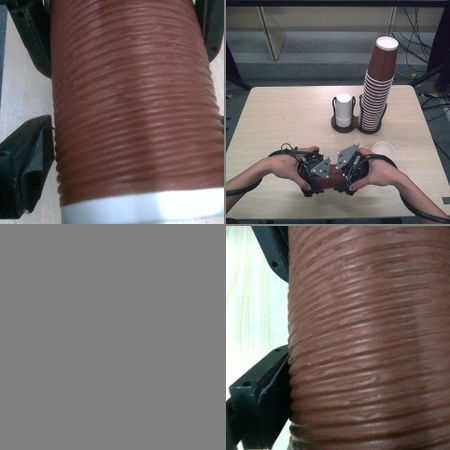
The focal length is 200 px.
Not the pixel distance, the real one: how far is the cup located at (x=386, y=333) from the surface at (x=239, y=259) (inches)?

8.3 inches

How far do you reckon the surface at (x=315, y=249) is from the surface at (x=226, y=278) (inches)?

7.3 inches

Who's closer to the camera, the cup located at (x=386, y=333) or the surface at (x=226, y=278)?

the cup located at (x=386, y=333)

Which has the larger depth value, the surface at (x=246, y=251) or the surface at (x=315, y=249)?

the surface at (x=246, y=251)

Report the depth value at the surface at (x=239, y=259). Measure in inches.

8.5 inches

Depth reading at the surface at (x=257, y=417) (inches)?

2.6 inches

